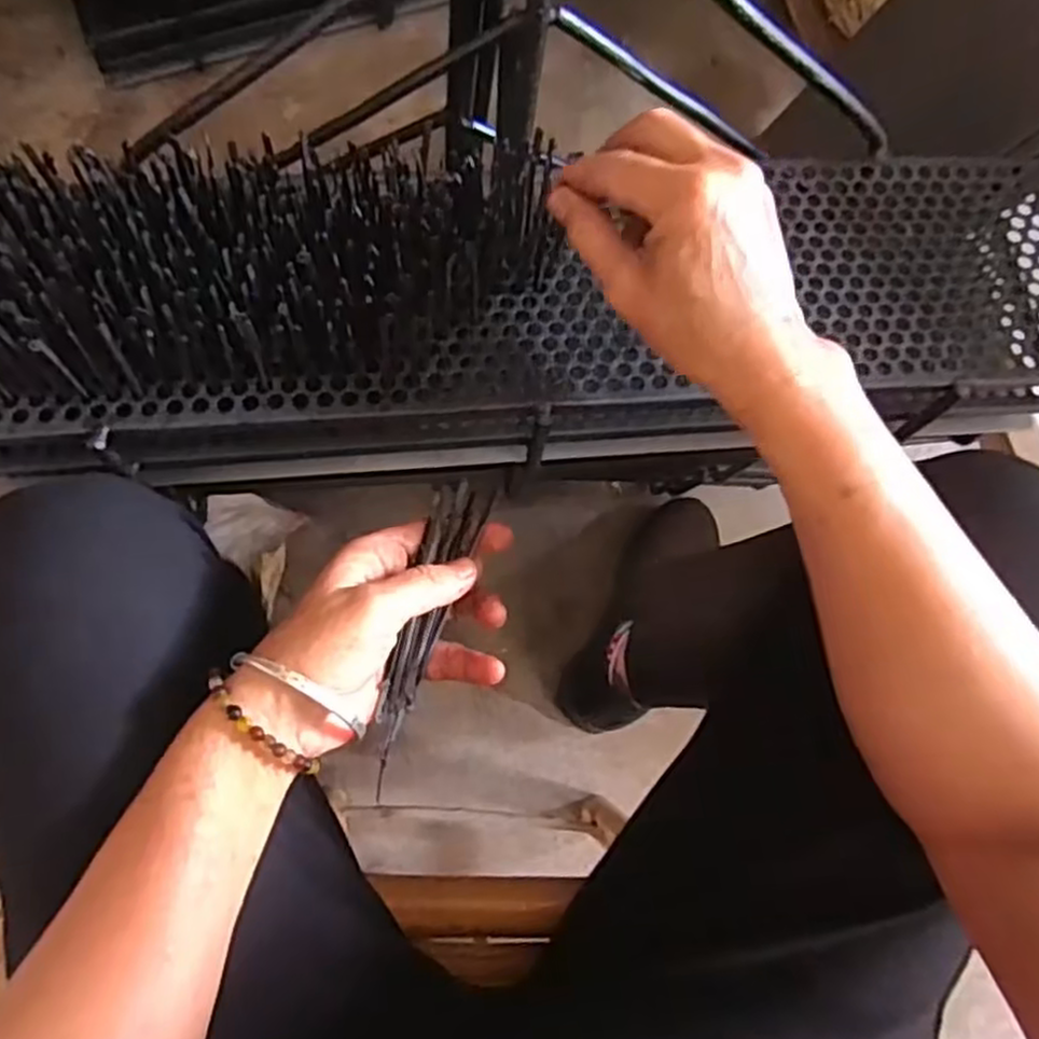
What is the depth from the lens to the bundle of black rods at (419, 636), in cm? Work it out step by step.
Opposite edges: (497, 481), (376, 798)
Actual size parallel to the image plane ≈ 15.8 cm
Apparent size = √((497 - 376)² + (798 - 481)²) = 339 px
Focal length ≈ 780 px
Distance = focal length × actual size / apparent size = 780 × 15.8 / 339 = 36.4 cm
